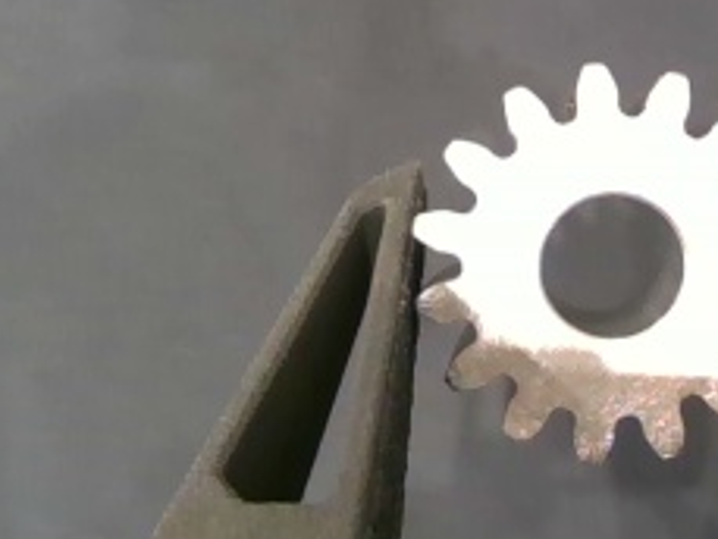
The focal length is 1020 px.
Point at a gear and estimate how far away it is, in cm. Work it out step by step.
Position in the image: (600, 155)
Opposite edges: (597, 67), (626, 413)
Size in the image = sqrt((626 - 597)^2 + (413 - 67)^2) = 347 px
Physical size ≈ 3.7 cm
Distance from the camera = focal length * physical size / size in the image = 1020 * 3.7 / 347 = 10.9 cm
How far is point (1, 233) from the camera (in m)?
0.211
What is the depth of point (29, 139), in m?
0.212
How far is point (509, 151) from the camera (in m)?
0.204
